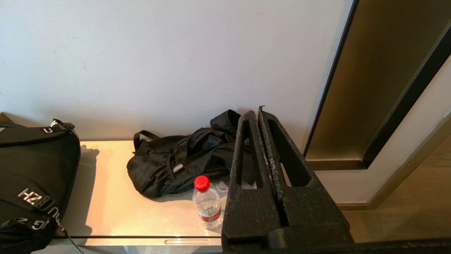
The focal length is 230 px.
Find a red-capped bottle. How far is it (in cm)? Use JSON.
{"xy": [207, 202], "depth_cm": 49.6}
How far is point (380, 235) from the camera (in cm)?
129.3
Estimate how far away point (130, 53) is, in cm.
58.2
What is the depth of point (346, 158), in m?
0.952
